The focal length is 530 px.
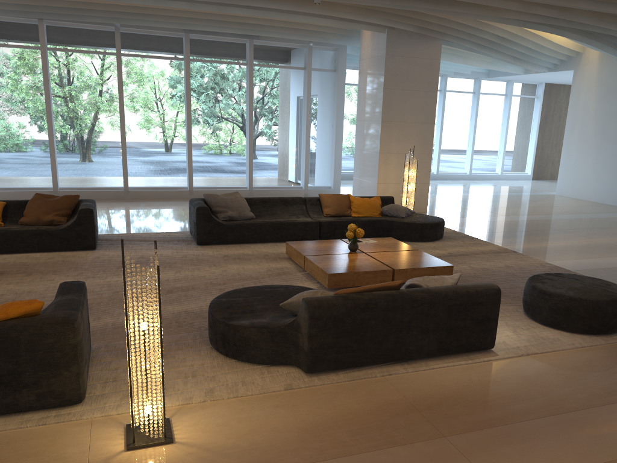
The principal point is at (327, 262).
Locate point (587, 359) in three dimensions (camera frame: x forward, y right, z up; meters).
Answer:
(4.44, 2.17, -0.80)

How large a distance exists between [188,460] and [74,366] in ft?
3.27

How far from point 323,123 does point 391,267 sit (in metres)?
7.76

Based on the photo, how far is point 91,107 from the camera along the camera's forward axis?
1119cm

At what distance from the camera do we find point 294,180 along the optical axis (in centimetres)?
1316

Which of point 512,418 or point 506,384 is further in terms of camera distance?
point 506,384

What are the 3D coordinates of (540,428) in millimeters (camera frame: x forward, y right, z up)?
(3377, 1351, -1048)

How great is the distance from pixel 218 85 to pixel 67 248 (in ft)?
20.6

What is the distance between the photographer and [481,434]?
3284mm

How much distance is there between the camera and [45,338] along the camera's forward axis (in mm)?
3192

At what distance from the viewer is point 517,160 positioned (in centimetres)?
2007

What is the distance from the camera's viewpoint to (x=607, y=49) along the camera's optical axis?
37.7 ft

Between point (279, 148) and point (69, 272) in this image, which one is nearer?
point (69, 272)

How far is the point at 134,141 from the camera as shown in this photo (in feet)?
38.2

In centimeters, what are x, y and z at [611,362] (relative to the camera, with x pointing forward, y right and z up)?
(439, 234, -82)

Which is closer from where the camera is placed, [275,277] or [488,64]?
[275,277]

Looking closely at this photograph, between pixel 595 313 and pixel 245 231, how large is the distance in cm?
482

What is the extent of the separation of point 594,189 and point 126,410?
14406mm

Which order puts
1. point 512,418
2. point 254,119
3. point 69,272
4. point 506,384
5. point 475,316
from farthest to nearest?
point 254,119 → point 69,272 → point 475,316 → point 506,384 → point 512,418

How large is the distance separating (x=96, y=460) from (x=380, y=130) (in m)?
9.02

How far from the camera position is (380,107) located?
10.7 m

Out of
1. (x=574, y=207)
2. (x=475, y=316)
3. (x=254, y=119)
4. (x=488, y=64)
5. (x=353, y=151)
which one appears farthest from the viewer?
(x=353, y=151)

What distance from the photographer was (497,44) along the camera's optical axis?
12299 millimetres
